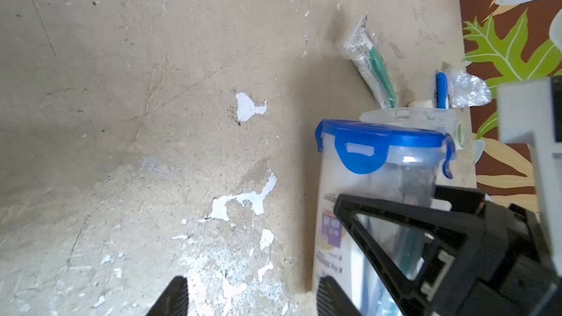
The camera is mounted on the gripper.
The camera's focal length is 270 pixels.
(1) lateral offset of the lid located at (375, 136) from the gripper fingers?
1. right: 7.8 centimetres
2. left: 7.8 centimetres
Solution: 1
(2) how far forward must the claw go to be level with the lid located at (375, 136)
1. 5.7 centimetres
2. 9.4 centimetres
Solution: 2
